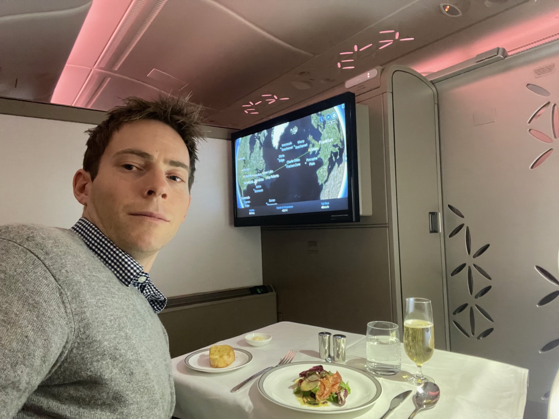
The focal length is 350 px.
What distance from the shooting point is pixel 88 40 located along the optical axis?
87.6 inches

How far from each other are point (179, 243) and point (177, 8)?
1515 mm

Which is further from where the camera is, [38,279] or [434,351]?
[434,351]

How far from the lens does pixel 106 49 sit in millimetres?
2297

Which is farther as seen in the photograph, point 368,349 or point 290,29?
point 290,29

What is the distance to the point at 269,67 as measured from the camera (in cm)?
240

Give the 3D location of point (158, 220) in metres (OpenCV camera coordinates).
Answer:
(-0.32, 0.03, 0.92)

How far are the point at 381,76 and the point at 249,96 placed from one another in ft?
3.97

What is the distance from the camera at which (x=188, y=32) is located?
2029mm

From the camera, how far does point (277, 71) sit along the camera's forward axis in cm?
245

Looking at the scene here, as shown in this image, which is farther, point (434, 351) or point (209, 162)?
point (209, 162)

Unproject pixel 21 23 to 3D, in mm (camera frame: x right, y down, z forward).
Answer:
(-1458, -1053, 1971)

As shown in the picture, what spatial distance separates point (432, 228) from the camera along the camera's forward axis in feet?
7.06

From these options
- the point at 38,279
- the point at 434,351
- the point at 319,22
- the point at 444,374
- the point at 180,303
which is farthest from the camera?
the point at 180,303

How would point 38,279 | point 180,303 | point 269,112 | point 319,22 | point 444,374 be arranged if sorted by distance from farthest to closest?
point 269,112 → point 180,303 → point 319,22 → point 444,374 → point 38,279

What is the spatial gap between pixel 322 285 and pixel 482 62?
1.66 metres

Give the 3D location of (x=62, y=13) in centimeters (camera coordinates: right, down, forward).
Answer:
(-117, -106, 189)

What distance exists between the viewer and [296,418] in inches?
31.4

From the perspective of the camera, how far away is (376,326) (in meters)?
1.06

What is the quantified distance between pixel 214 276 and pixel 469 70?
2.22m

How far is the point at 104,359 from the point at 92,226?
35 centimetres

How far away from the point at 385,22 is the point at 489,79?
71cm

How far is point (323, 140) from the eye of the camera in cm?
208
